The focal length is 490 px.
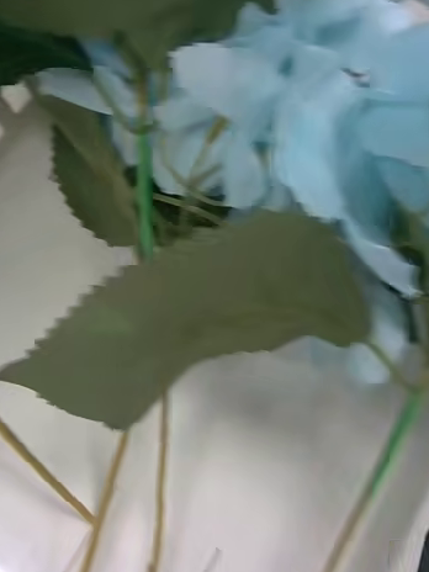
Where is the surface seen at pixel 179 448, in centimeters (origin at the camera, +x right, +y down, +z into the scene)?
(-1.6, 7.4, 21.8)

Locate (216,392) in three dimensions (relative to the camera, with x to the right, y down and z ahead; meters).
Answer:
(0.001, 0.050, 0.224)

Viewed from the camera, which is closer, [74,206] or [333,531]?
[333,531]

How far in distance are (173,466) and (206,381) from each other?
41 mm

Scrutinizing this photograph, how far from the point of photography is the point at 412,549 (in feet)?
0.617

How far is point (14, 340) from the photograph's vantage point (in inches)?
8.84

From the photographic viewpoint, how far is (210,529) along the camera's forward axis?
211 mm

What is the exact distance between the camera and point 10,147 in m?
0.244

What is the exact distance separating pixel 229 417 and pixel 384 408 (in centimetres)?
7.4

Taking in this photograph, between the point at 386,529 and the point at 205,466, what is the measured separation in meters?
0.087

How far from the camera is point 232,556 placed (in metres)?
0.209

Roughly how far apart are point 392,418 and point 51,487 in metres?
0.160

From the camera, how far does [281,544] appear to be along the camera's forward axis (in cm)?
21.1

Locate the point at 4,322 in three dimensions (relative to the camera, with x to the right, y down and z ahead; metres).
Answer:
(-0.099, 0.017, 0.226)

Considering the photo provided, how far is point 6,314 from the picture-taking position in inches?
8.94

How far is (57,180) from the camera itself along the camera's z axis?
0.244m

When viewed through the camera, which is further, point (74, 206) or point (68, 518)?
point (74, 206)

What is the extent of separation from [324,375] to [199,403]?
6.1 cm

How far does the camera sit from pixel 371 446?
22.3cm
